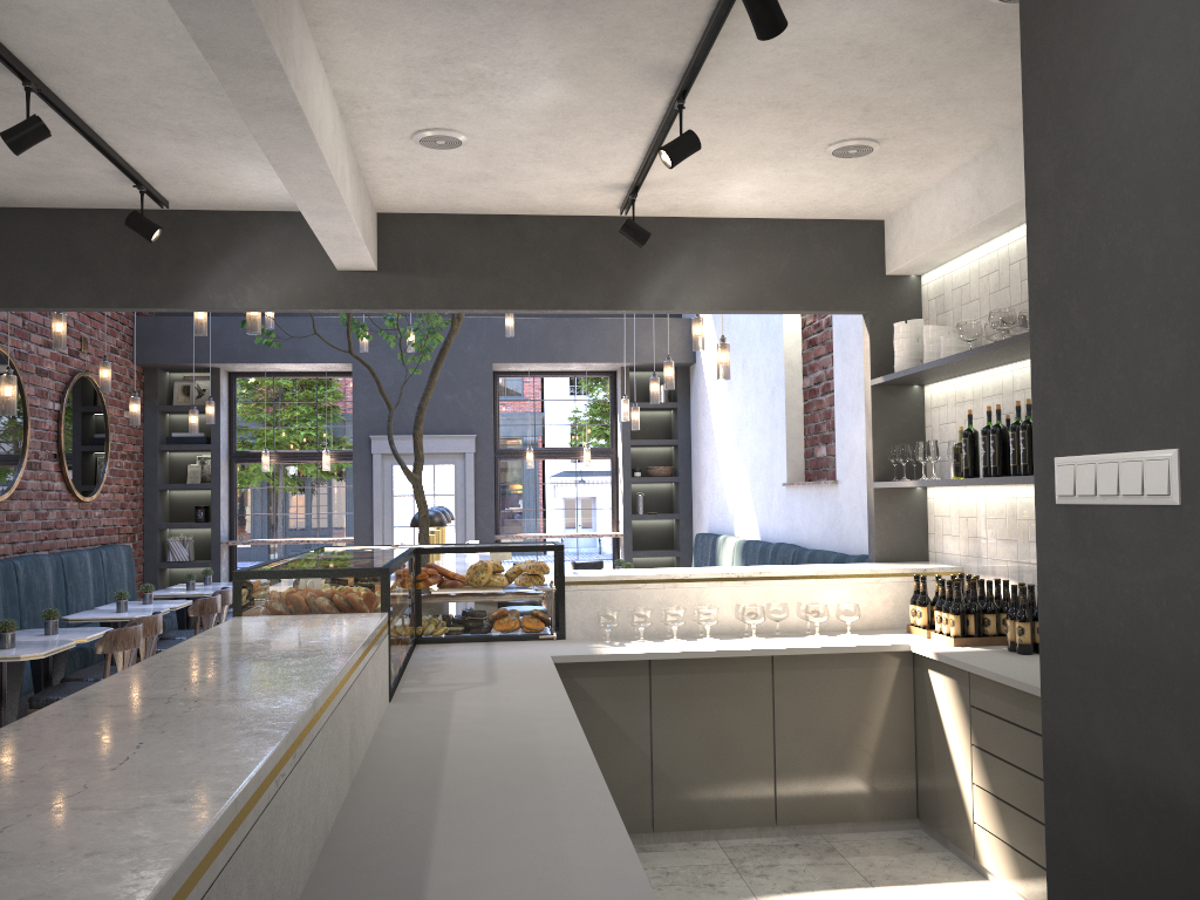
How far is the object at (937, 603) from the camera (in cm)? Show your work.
Endpoints: (940, 577), (935, 631)
Real size ≈ 26.0 cm
Size in the image = √((940 − 935)² + (631 − 577)²) = 54 px
Focal length ≈ 1040 px
Distance = focal length × real size ÷ size in the image = 1040 × 26.0 ÷ 54 = 500.7 cm
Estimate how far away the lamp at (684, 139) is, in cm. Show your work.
Endpoints: (678, 104), (699, 150)
Real size ≈ 18.4 cm
Size in the image = √((699 − 678)² + (150 − 104)²) = 51 px
Distance = focal length × real size ÷ size in the image = 1040 × 18.4 ÷ 51 = 375.2 cm
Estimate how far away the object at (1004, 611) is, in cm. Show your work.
Endpoints: (1005, 579), (1001, 635)
Real size ≈ 24.6 cm
Size in the image = √((1005 − 1001)² + (635 − 579)²) = 56 px
Distance = focal length × real size ÷ size in the image = 1040 × 24.6 ÷ 56 = 456.9 cm
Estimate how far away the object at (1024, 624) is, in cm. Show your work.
Endpoints: (1023, 584), (1027, 654)
Real size ≈ 28.7 cm
Size in the image = √((1027 − 1023)² + (654 − 584)²) = 70 px
Distance = focal length × real size ÷ size in the image = 1040 × 28.7 ÷ 70 = 426.4 cm
